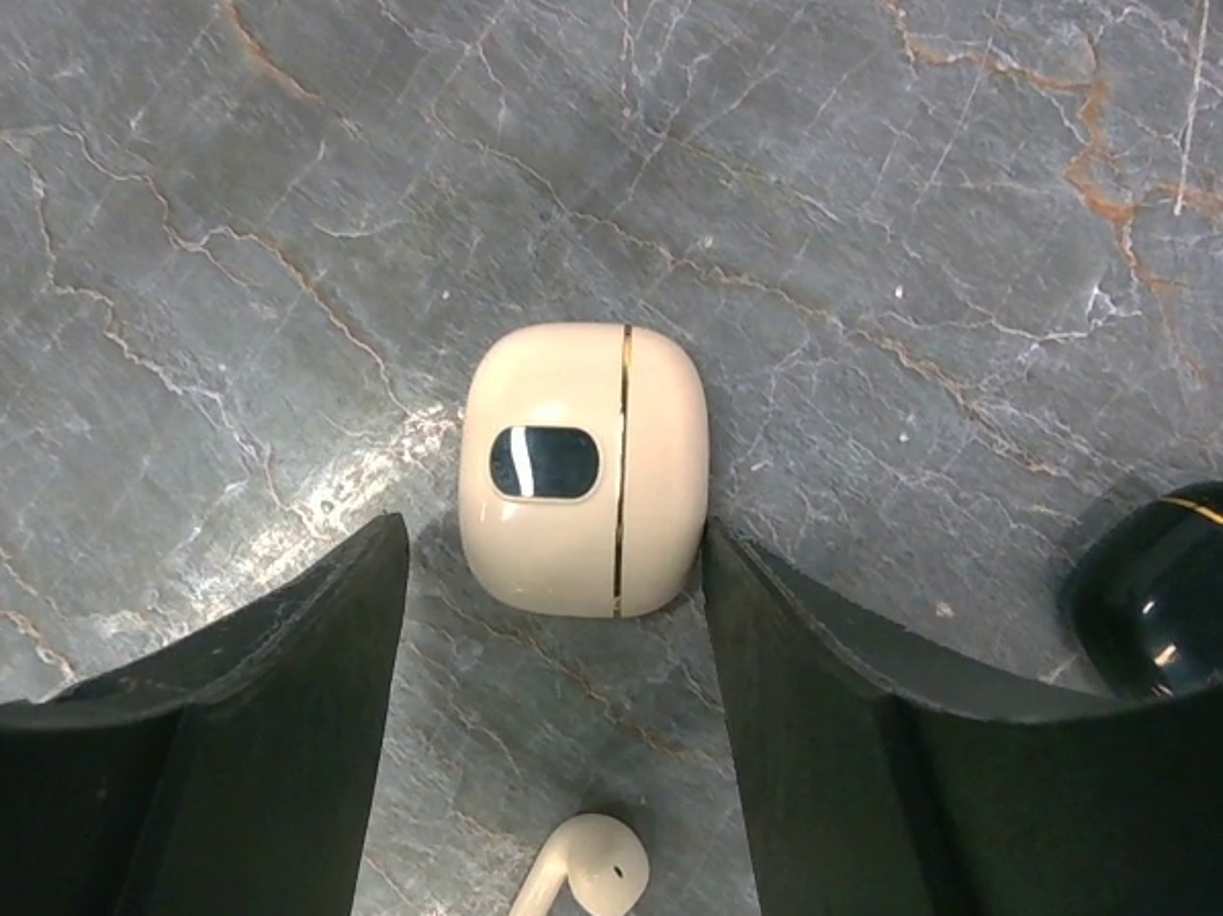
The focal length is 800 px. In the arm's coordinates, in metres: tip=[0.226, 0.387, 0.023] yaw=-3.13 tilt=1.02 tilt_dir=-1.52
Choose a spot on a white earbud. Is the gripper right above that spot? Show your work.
White earbud: pixel (579, 880)
Where the gripper would land: (554, 538)
Gap right in the picture ≈ 0.004 m
Gap up in the picture ≈ -0.061 m
Picture right, in the arm's axes = (cos(yaw), sin(yaw)) = (cos(-3.13), sin(-3.13)) = (-1.000, -0.012)
Picture up, in the arm's axes = (-sin(yaw), cos(yaw)) = (0.012, -1.000)
Move = gap right * picture right + gap up * picture up = 0.004 * (-1.000, -0.012) + (-0.061) * (0.012, -1.000) = (-0.005, 0.061) m
Target = tip + move = (0.226, 0.387) + (-0.005, 0.061) = (0.221, 0.448) m
Length of the move = sqrt((-0.005)^2 + 0.061^2) = 0.061 m
Lined up (within 0.02 m)? 0.061 >= 0.02, so no
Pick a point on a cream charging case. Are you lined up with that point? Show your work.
Cream charging case: pixel (583, 471)
Where the gripper would land: (554, 538)
Gap right in the picture ≈ 0.006 m
Gap up in the picture ≈ 0.011 m
Picture right, in the arm's axes = (cos(yaw), sin(yaw)) = (cos(-3.13), sin(-3.13)) = (-1.000, -0.012)
Picture up, in the arm's axes = (-sin(yaw), cos(yaw)) = (0.012, -1.000)
Move = gap right * picture right + gap up * picture up = 0.006 * (-1.000, -0.012) + 0.011 * (0.012, -1.000) = (-0.006, -0.011) m
Target = tip + move = (0.226, 0.387) + (-0.006, -0.011) = (0.220, 0.376) m
Length of the move = sqrt((-0.006)^2 + (-0.011)^2) = 0.013 m
Lined up (within 0.02 m)? 0.013 < 0.02, so yes
